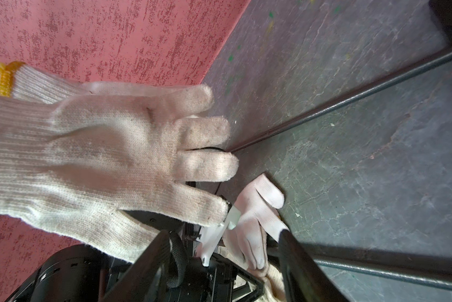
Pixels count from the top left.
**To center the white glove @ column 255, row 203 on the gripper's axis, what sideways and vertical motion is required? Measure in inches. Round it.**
2 in right, 6 in down

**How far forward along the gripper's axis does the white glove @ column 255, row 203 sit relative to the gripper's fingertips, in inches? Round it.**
7 in

